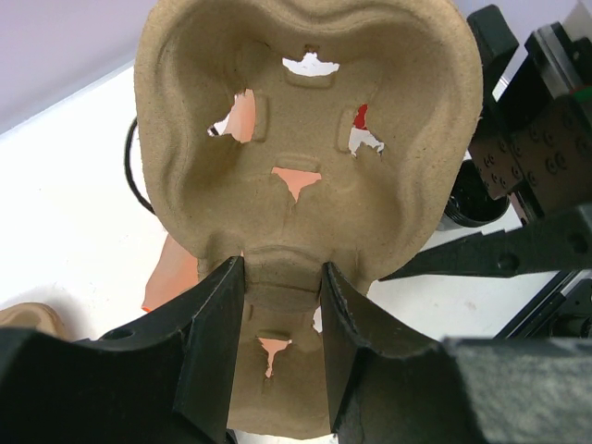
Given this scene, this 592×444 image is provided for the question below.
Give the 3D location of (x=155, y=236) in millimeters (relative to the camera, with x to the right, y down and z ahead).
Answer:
(-207, 15, 543)

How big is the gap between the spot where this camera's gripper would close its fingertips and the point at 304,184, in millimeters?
37

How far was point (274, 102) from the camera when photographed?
0.146m

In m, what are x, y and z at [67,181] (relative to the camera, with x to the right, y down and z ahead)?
(-0.344, -0.067, 0.547)

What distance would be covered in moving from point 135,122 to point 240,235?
0.517 m

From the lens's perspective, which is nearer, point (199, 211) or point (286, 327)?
point (199, 211)

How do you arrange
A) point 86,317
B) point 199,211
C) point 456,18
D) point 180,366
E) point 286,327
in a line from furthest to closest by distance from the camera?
1. point 86,317
2. point 286,327
3. point 199,211
4. point 456,18
5. point 180,366

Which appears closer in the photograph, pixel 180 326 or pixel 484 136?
pixel 180 326

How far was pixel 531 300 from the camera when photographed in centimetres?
57.5

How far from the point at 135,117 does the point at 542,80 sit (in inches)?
22.64

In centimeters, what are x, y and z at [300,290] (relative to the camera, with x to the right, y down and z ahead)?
(0.3, 2.7, 15.4)

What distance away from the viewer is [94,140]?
0.565 meters

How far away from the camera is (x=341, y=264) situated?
14.8 cm

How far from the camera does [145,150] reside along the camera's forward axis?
0.122 m

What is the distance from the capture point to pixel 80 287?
1.697 feet

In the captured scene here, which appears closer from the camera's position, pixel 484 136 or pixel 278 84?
pixel 278 84

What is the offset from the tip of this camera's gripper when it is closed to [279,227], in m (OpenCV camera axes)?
(-0.001, -0.017, 0.000)

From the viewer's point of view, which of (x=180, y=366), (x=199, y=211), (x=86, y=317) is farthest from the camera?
(x=86, y=317)

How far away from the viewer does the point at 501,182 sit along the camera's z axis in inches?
7.33

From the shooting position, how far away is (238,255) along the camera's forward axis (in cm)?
14.8

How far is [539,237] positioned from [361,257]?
2.66 inches

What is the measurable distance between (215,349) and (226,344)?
1.3 centimetres

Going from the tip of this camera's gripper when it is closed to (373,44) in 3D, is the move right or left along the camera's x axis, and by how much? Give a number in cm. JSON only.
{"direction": "right", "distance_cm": 2.9}

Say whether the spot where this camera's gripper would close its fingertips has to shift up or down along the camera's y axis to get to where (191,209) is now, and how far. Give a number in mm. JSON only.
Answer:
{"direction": "up", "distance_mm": 23}

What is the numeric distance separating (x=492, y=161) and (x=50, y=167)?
1.966ft

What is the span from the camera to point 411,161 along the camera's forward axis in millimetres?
121

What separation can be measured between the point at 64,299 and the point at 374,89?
0.541 metres
